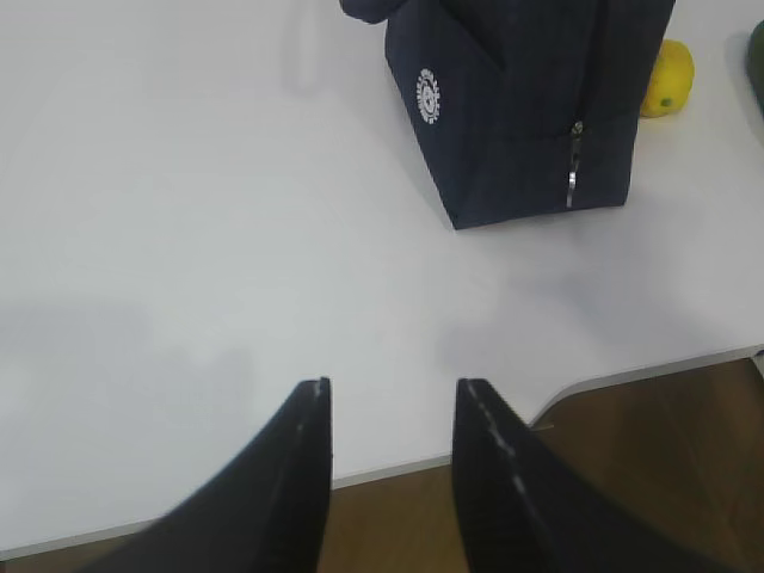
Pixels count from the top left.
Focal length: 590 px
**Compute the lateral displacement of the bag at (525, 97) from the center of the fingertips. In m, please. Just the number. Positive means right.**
+0.074

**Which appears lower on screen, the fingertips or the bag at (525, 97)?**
the fingertips

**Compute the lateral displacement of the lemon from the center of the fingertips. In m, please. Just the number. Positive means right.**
+0.213

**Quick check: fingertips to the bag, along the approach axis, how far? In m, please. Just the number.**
0.235

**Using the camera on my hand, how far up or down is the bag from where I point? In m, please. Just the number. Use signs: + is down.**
-0.047

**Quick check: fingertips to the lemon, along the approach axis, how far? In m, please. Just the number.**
0.376

